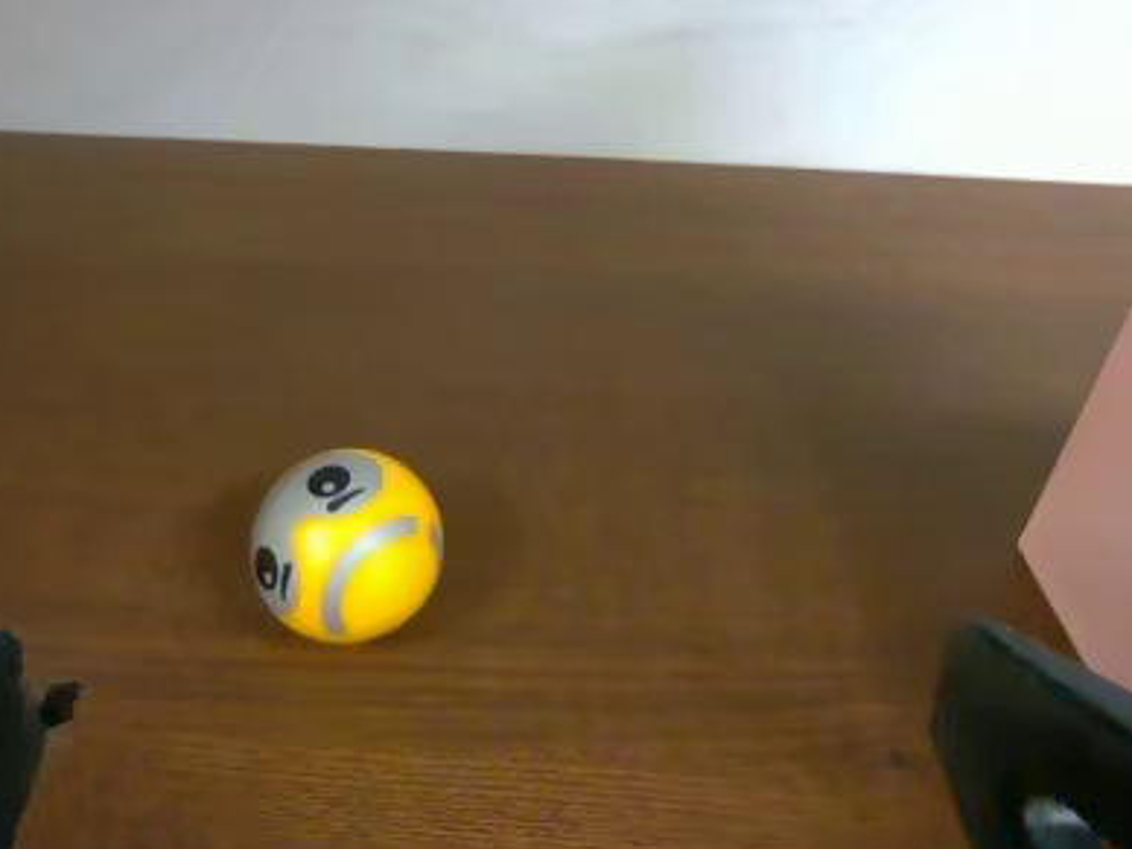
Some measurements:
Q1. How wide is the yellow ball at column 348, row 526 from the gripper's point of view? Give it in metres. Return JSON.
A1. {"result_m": 0.056}

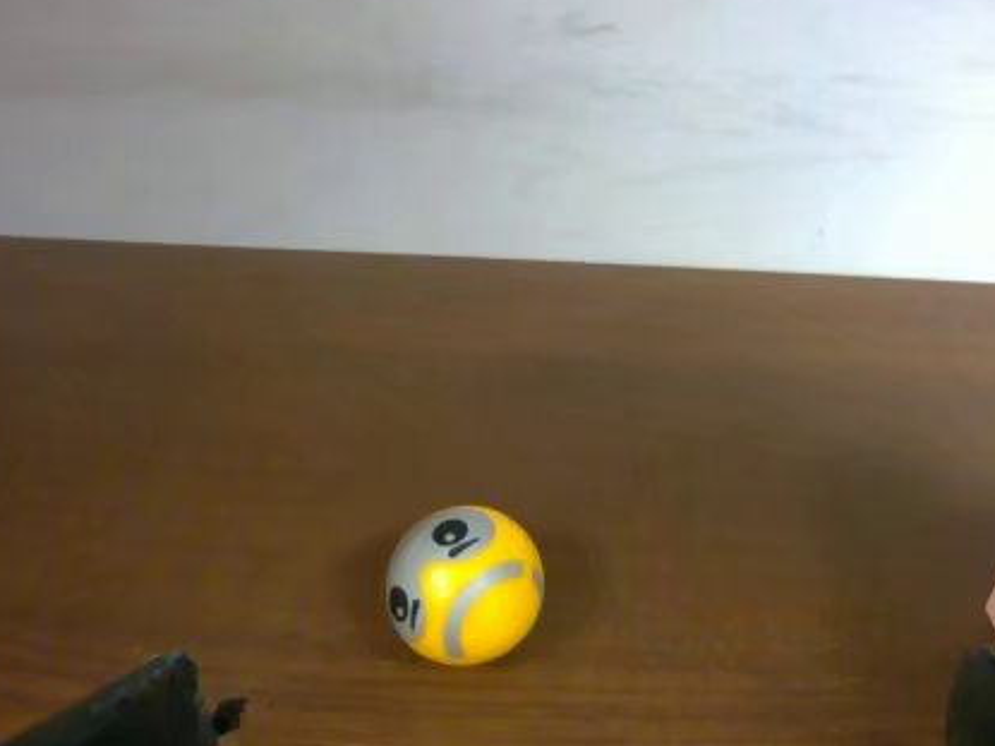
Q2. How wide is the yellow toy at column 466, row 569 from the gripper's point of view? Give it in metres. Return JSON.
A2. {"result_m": 0.057}

